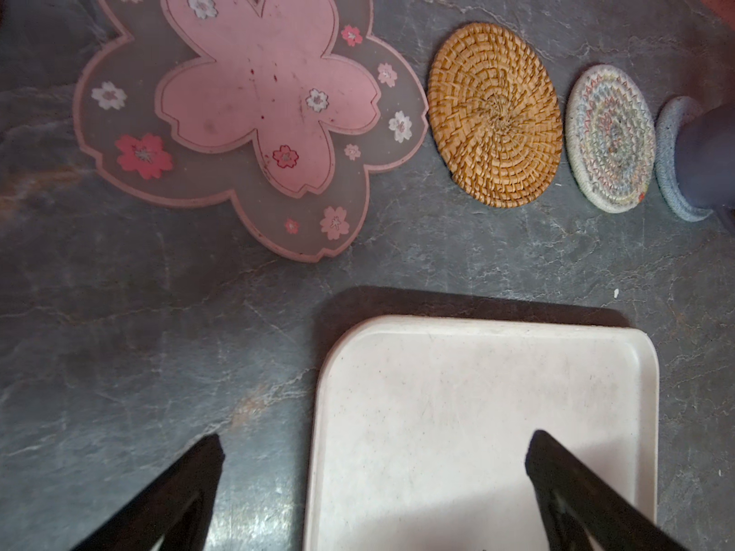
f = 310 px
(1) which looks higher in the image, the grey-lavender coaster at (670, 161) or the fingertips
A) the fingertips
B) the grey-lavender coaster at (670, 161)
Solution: B)
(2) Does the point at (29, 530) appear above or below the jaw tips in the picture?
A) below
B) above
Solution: A)
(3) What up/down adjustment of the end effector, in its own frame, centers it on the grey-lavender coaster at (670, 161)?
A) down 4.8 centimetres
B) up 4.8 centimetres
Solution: B)
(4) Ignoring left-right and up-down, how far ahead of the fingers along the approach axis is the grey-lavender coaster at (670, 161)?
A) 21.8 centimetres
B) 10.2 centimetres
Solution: A)
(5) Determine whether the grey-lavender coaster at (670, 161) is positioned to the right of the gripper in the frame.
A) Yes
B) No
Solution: A)
